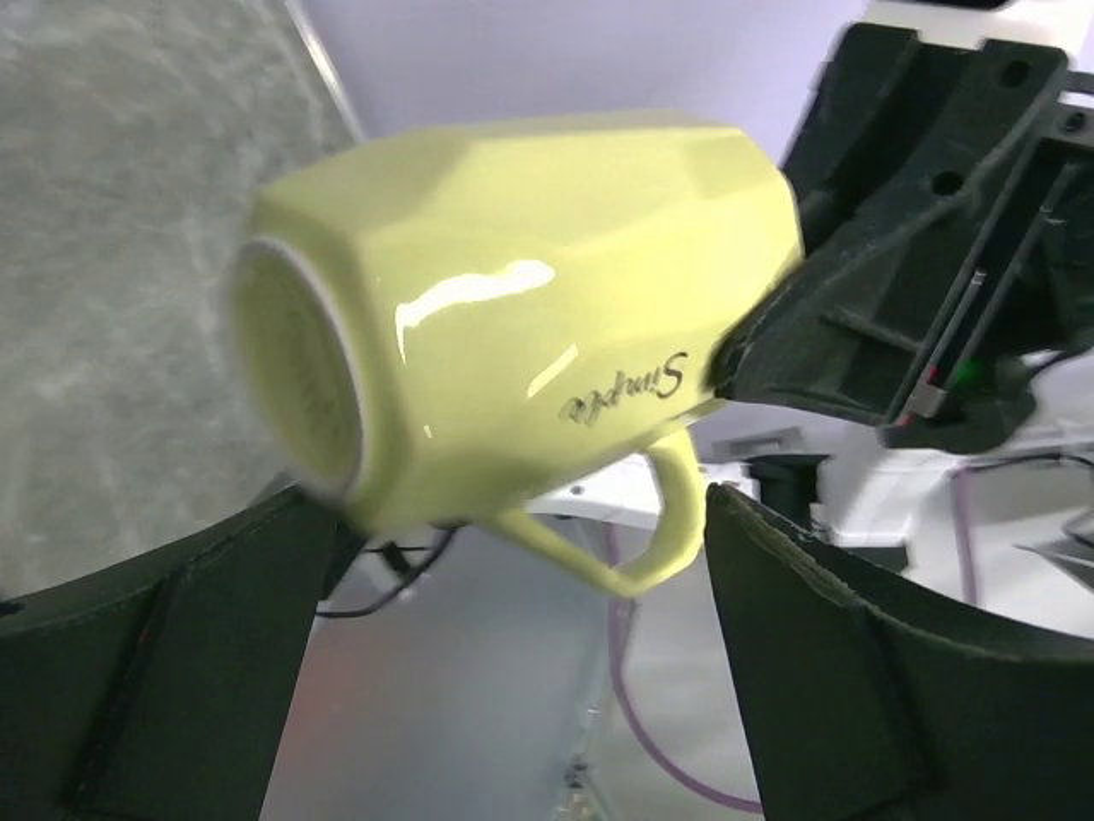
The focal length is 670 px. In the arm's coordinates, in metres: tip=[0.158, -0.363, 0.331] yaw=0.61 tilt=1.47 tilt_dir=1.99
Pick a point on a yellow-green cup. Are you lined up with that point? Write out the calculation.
Yellow-green cup: at (481, 312)
Spot straight below the gripper: left of the image
Gap right in the image ~ -0.051 m, ignoring height (the point only appears right of the landing spot because of the viewpoint)
Gap up in the image ~ 0.010 m
Image right, in the arm's axes = (cos(yaw), sin(yaw)) = (cos(0.61), sin(0.61)) = (0.820, 0.573)
Image up, in the arm's axes = (-sin(yaw), cos(yaw)) = (-0.573, 0.820)
Move = gap right * image right + gap up * image up = -0.051 * (0.820, 0.573) + 0.010 * (-0.573, 0.820) = (-0.048, -0.021) m
Goal = tip + move = (0.158, -0.363) + (-0.048, -0.021) = (0.110, -0.384) m
Distance to move = sqrt((-0.048)**2 + (-0.021)**2) = 0.052 m
Lined up (within 0.02 m)? 0.052 >= 0.02, so no
